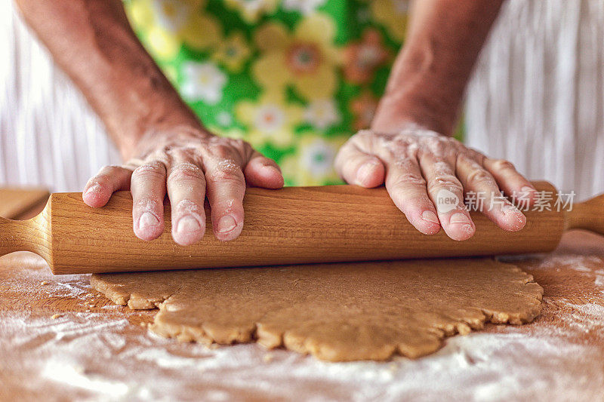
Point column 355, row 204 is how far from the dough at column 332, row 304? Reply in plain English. Straight line: 3.4 in.
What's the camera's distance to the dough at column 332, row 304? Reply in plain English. About 16.1 in.
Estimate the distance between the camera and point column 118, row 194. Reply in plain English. Around 17.6 in.
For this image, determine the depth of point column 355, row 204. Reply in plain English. I'd say 18.7 in.
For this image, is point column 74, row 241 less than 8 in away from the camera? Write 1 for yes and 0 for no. 0
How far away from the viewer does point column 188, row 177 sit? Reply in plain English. It's roughly 17.4 in from the lens.
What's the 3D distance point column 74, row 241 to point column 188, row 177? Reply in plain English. About 2.9 in apart.
